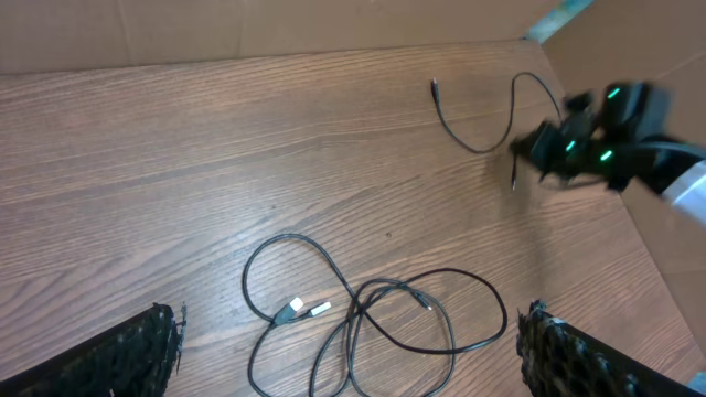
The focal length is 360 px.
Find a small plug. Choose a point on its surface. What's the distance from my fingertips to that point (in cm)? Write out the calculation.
Where the fingertips would meet: pixel (351, 326), depth ≈ 9.5 cm
Small plug: pixel (285, 314), depth ≈ 45.8 cm
Ahead = object depth - fingertip depth = 45.8 - 9.5 = 36.3 cm
Right of the fingertips ≈ -8.8 cm
Down from the fingertips ≈ 11.4 cm
Straight-line distance = √(ahead² + right² + down²) = √(36.3² + (-8.8)² + 11.4²) = 39.1 cm
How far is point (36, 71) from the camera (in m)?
0.441
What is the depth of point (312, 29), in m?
0.556
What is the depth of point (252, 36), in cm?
52.3
